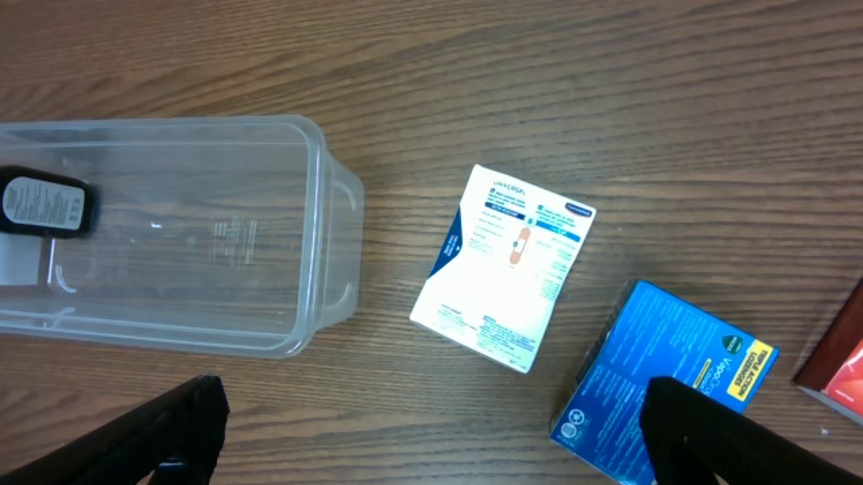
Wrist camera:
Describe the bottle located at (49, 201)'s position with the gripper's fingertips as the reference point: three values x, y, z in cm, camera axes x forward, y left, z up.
[24.9, 30.0, 6.6]

